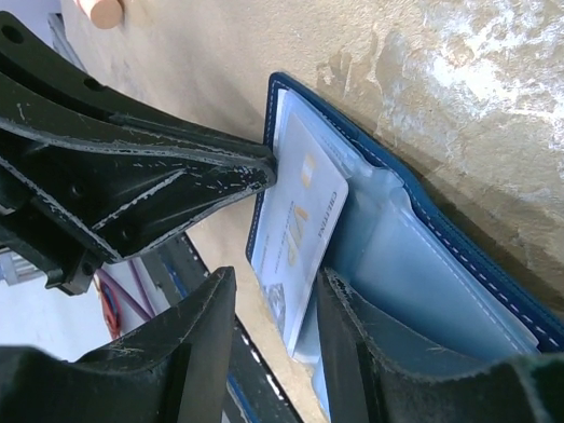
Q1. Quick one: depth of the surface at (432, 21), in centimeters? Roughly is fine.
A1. Approximately 11 cm.

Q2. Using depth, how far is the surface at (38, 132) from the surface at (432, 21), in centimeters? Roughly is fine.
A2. Approximately 13 cm.

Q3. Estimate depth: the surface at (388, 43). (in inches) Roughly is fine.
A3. Approximately 5 in.

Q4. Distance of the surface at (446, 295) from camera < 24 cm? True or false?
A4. True.

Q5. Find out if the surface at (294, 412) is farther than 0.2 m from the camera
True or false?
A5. True.

